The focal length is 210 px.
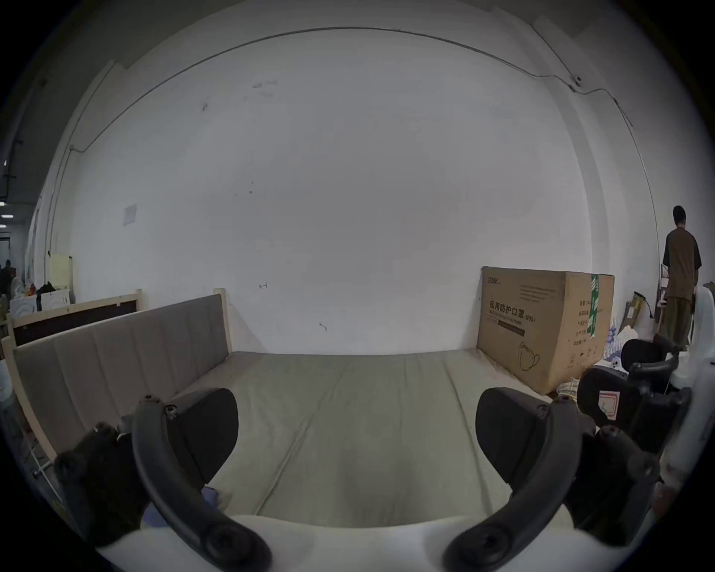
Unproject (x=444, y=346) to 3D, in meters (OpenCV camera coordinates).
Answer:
(0.501, 0.346, 1.139)

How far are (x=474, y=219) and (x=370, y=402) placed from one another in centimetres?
108.3

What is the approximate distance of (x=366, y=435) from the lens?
1.694 feet

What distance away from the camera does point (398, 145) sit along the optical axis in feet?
3.335

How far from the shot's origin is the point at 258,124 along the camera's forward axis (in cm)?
99.1

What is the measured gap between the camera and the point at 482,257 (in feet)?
3.572

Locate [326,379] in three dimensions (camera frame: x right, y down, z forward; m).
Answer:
(-0.134, 0.397, 0.848)

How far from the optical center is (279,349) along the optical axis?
3.686 feet

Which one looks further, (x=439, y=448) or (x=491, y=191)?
(x=491, y=191)

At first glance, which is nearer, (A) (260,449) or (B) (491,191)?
(A) (260,449)

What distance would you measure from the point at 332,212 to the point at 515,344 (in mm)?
1121

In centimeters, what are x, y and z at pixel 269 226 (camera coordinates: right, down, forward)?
(-48.2, -33.2, 106.0)

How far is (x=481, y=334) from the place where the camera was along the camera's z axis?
3.620 feet

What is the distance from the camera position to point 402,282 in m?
1.099

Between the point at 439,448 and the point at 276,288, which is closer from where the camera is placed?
the point at 439,448

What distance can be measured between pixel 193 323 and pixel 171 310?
15.2 cm

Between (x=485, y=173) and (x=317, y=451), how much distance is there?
155.2 centimetres

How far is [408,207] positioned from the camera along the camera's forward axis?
105.8 cm

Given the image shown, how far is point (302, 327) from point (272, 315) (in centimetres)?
18.7

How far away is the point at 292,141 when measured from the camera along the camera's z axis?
1011 millimetres

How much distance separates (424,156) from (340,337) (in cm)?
112.8
